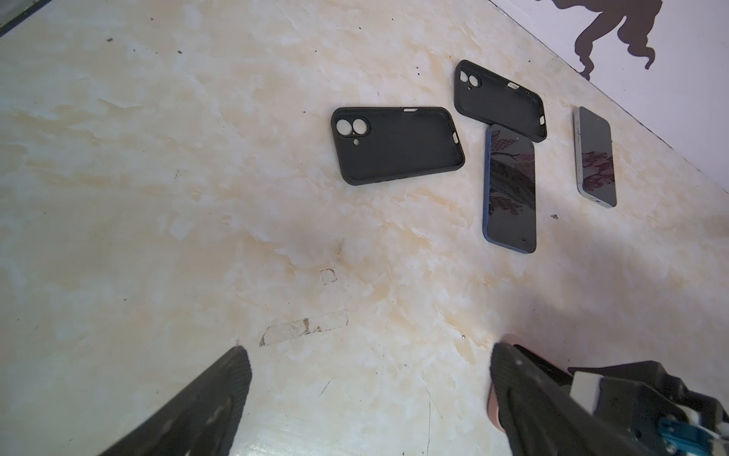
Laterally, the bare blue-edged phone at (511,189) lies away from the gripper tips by 7 inches to the right.
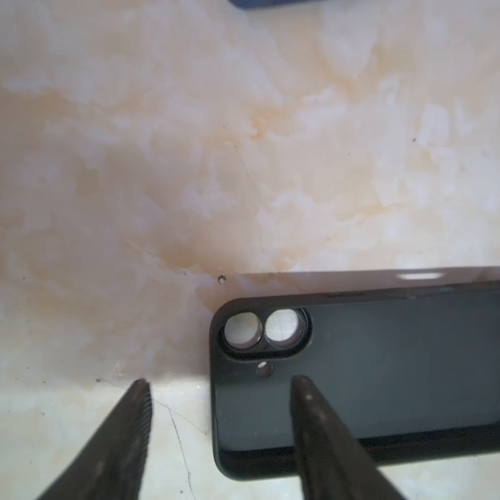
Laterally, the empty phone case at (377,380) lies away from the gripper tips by 3 inches to the right.
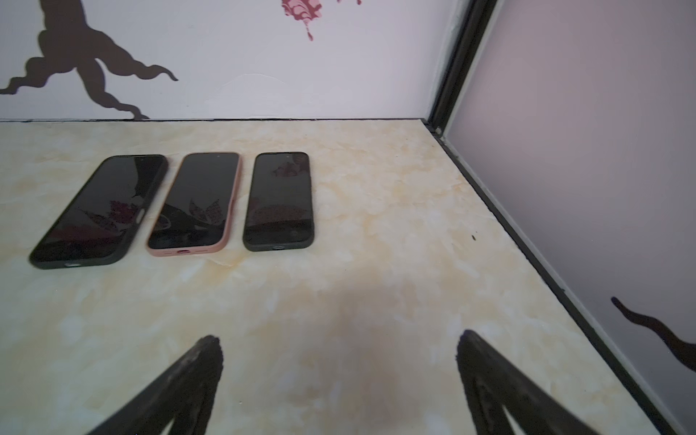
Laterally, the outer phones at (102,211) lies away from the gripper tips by 10 inches to the left.
